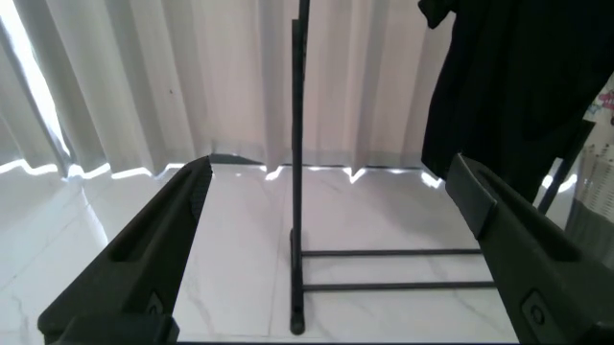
Is the spot at pixel [495, 318] more than 200 centimetres from where the picture was taken? Answer yes or no. No.
Please tell me the depth of the spot at pixel [341, 303] as seen from the camera. Reply in plain English. In camera coordinates, the spot at pixel [341, 303] has a depth of 94.9 centimetres.
Distance of the spot at pixel [45, 218] from the lens? Reply in plain English. The estimated depth of the spot at pixel [45, 218] from the camera is 121.7 centimetres.
Which is closest to the camera between the spot at pixel [77, 110] and the spot at pixel [594, 154]? Reply in plain English. Of the two, the spot at pixel [77, 110] and the spot at pixel [594, 154], the one nearest the camera is the spot at pixel [594, 154].
What distance is the spot at pixel [456, 223] from the camera at? Reply in plain English. The spot at pixel [456, 223] lies at roughly 128.7 centimetres from the camera.
